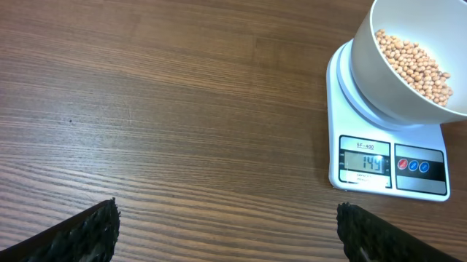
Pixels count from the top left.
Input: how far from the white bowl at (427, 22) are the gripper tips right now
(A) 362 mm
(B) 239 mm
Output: (A) 362 mm
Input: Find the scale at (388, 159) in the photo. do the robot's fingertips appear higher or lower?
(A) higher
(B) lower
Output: (B) lower
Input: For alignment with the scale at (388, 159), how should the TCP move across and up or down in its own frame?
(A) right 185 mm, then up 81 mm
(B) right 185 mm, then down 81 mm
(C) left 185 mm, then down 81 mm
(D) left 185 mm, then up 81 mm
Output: (B) right 185 mm, then down 81 mm
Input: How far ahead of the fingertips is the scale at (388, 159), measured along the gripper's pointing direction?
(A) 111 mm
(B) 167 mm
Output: (B) 167 mm
